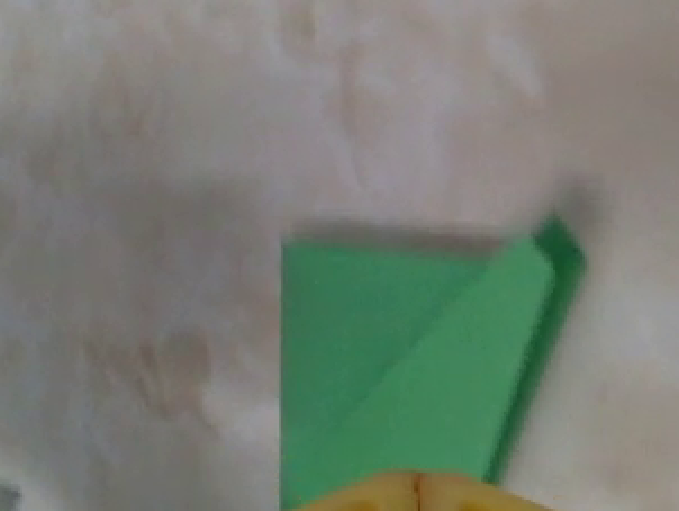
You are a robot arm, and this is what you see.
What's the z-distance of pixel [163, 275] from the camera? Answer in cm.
26.9 cm
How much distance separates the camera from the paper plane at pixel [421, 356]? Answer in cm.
18.2 cm
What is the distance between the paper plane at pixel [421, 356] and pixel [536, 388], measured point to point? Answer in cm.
2.6 cm
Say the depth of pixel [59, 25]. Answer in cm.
32.0 cm
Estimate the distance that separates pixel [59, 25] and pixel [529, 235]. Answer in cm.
22.4 cm
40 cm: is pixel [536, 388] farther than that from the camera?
no
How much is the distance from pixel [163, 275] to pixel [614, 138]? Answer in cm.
15.7 cm
